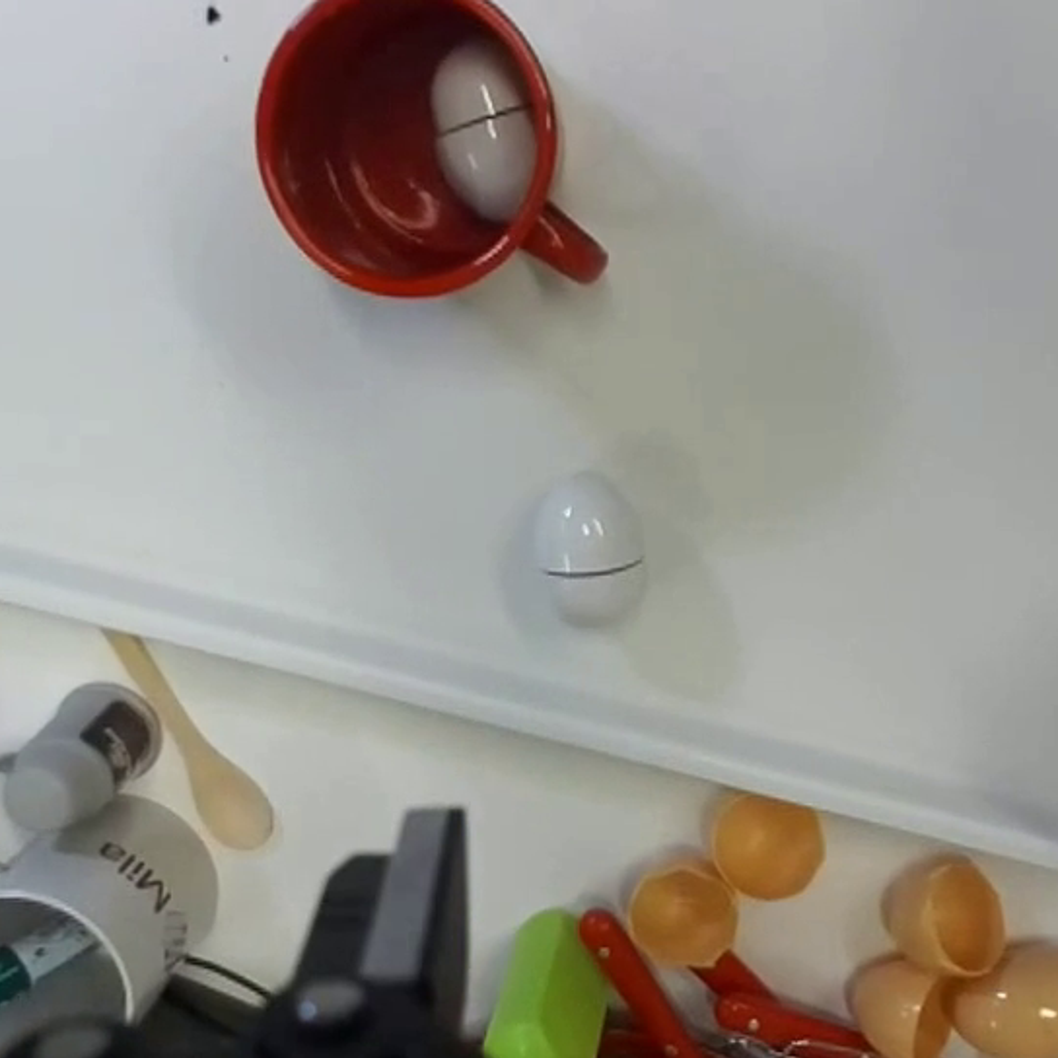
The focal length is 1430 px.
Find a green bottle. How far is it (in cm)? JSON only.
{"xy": [543, 998], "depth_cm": 52.3}
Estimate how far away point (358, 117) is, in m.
0.481
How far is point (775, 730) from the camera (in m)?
0.554
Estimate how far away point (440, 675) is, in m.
0.559
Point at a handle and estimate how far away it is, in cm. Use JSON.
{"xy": [564, 244], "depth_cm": 44.8}
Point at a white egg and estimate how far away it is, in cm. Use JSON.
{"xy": [590, 547], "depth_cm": 50.1}
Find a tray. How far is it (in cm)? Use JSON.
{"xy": [987, 389], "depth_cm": 50.1}
